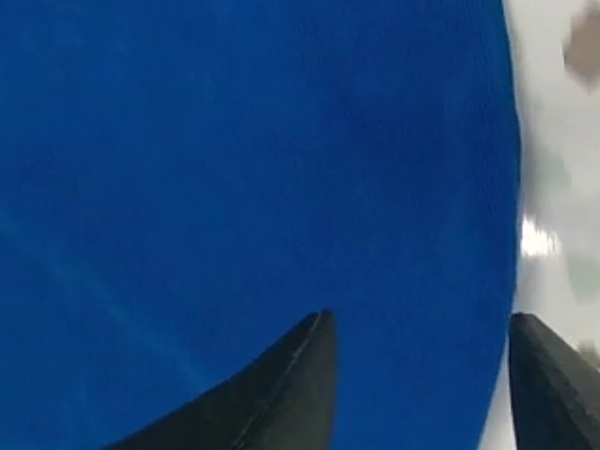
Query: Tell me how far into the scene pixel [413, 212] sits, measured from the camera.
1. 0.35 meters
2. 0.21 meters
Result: 2. 0.21 meters
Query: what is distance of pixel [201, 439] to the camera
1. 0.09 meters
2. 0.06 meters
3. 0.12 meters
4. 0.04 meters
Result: 1. 0.09 meters
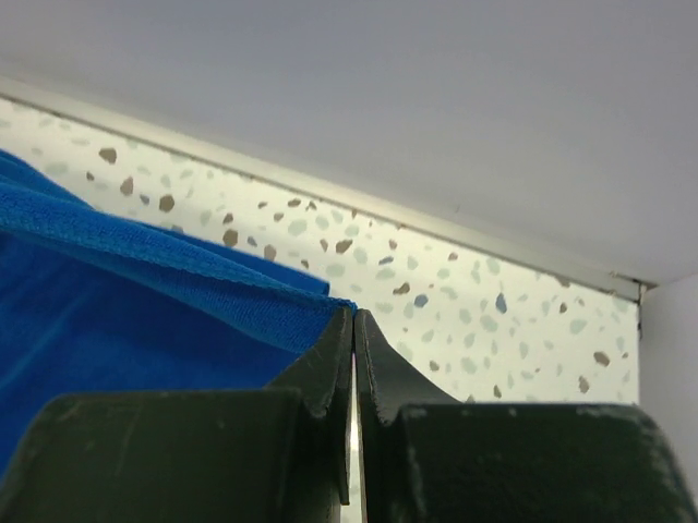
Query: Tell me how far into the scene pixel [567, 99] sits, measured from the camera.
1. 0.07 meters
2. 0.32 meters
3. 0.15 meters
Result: 2. 0.32 meters
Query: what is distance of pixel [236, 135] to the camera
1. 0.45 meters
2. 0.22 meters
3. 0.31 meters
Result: 1. 0.45 meters
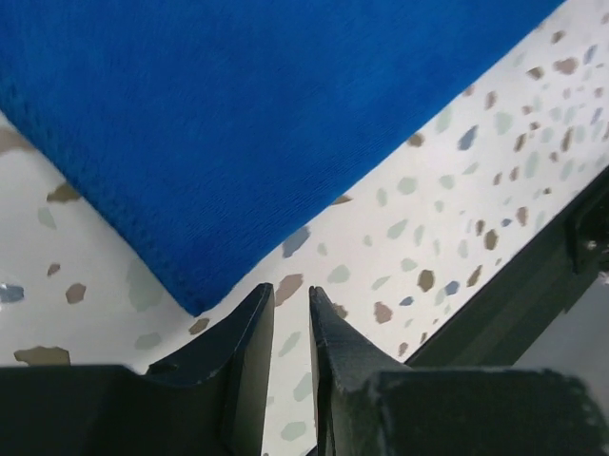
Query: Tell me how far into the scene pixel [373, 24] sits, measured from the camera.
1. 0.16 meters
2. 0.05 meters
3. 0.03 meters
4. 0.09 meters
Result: 1. 0.16 meters
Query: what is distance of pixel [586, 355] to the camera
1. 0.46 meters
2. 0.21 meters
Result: 1. 0.46 meters
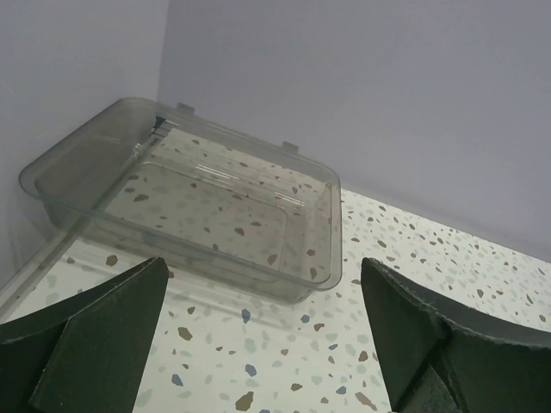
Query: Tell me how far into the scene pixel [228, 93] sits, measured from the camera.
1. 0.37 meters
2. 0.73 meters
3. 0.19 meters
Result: 2. 0.73 meters
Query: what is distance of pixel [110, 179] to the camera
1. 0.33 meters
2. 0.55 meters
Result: 2. 0.55 meters
